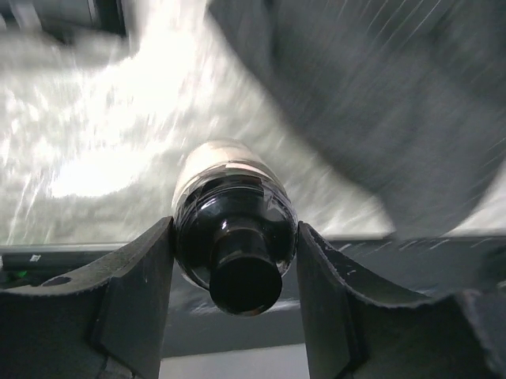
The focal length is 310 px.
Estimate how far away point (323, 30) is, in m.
0.228
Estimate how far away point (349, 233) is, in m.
0.331
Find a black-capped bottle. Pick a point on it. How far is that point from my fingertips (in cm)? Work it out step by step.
Where the fingertips would meet: at (239, 228), depth: about 14.9 cm
Black-capped bottle: at (233, 213), depth: about 12.1 cm
Forward = object depth - fingertip depth = 12.1 - 14.9 = -2.8 cm
Right of the fingertips: about -0.1 cm
Down from the fingertips: about -0.9 cm
Total distance = sqrt(forward^2 + right^2 + down^2) = sqrt((-2.8)^2 + (-0.1)^2 + (-0.9)^2) = 2.9 cm
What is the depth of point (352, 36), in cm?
23.4
